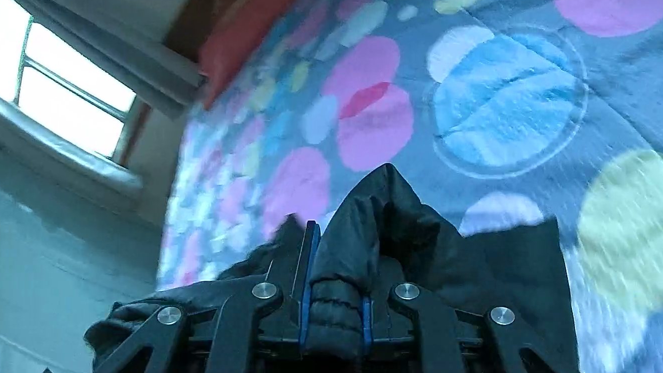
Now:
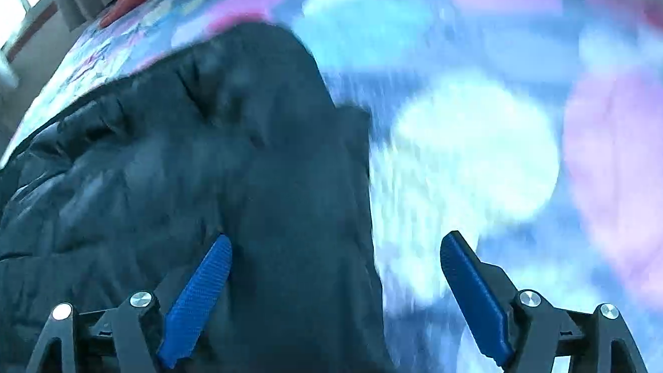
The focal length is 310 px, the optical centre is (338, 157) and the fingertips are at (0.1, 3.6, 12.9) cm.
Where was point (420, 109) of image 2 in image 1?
[597, 196]
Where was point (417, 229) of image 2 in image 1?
[605, 316]
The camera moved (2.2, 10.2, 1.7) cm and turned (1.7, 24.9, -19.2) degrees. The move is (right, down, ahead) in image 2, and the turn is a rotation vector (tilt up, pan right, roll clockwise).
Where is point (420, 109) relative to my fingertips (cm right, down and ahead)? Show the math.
In image 1: (597, 196)
Lens distortion: too large to triangulate
Estimated depth ≈ 18.1 cm
Right of the camera ≈ 5.0 cm
Down from the camera ≈ -2.9 cm
Offset = (right, down, depth) − fingertips = (5.0, -2.9, 18.1) − (0.1, 3.6, 12.9) = (4.9, -6.5, 5.2) cm
Between the fingers? no
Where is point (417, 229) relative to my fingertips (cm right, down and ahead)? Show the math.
In image 1: (605, 316)
Lens distortion: too large to triangulate
Estimated depth ≈ 13.9 cm
Right of the camera ≈ 3.7 cm
Down from the camera ≈ 3.4 cm
Offset = (right, down, depth) − fingertips = (3.7, 3.4, 13.9) − (0.1, 3.6, 12.9) = (3.6, -0.2, 1.0) cm
Between the fingers? maybe
